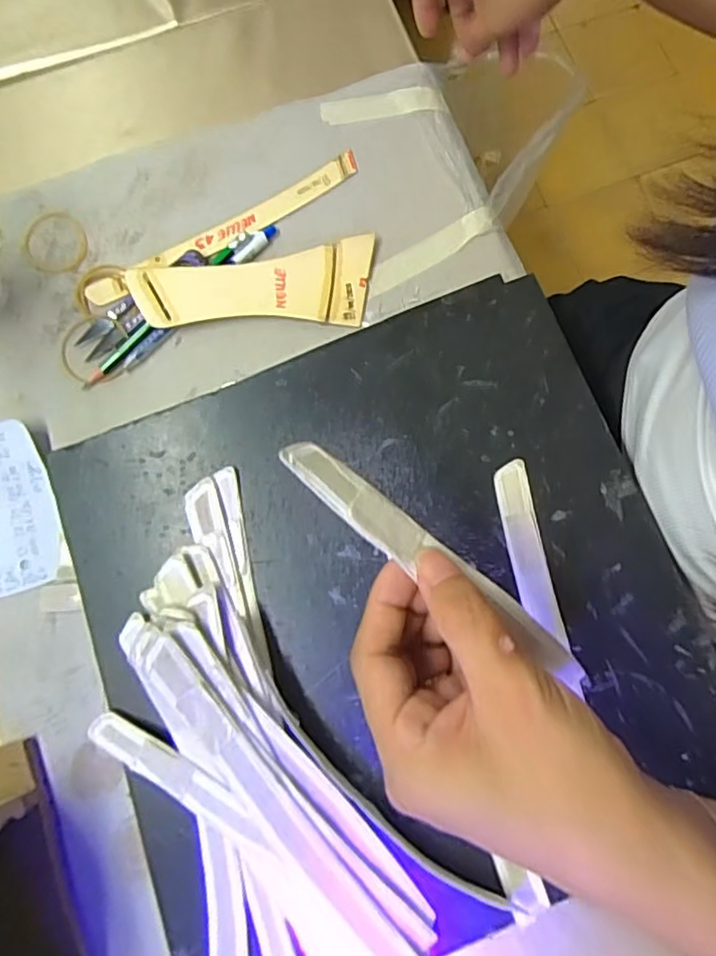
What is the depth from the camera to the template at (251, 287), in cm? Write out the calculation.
Edge pixels: (133, 302), (372, 268)
True size parallel to the image plane ≈ 16.2 cm
Apparent size = √((372 − 133)² + (302 − 268)²) = 241 px
Focal length ≈ 600 px
Distance = focal length × true size / apparent size = 600 × 16.2 / 241 = 40.3 cm
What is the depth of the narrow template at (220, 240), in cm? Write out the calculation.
Edge pixels: (84, 300), (355, 163)
True size parallel to the image plane ≈ 21.0 cm
Apparent size = √((355 − 84)² + (300 − 163)²) = 304 px
Distance = focal length × true size / apparent size = 600 × 21.0 / 304 = 41.4 cm
